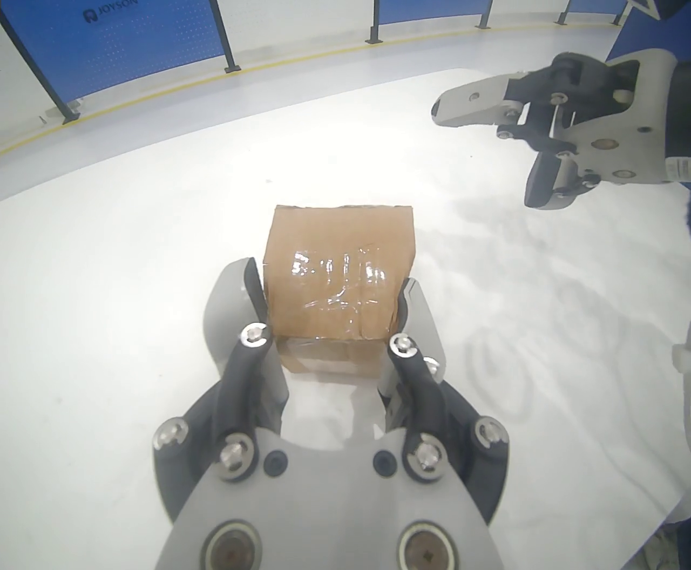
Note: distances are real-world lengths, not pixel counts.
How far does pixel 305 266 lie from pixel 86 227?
32.5 cm

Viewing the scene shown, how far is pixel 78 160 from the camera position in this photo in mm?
1707

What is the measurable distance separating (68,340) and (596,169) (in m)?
0.415

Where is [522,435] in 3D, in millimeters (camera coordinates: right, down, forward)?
(120, 96, 158)

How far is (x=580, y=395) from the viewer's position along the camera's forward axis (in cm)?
16.8

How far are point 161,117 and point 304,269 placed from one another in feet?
8.574

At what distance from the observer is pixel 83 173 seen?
13.79 inches

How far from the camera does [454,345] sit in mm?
193

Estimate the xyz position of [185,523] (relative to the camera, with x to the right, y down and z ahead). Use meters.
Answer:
(-0.030, 0.048, 0.048)

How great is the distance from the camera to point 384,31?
7.828ft

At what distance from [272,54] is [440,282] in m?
3.050

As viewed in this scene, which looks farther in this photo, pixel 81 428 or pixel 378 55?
pixel 378 55

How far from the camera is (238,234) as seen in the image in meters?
0.268

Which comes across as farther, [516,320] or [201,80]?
[201,80]

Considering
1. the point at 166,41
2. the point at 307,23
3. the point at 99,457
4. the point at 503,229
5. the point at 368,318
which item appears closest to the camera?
the point at 368,318

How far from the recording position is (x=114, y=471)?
0.157 metres

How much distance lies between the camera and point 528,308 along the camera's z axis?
0.206m
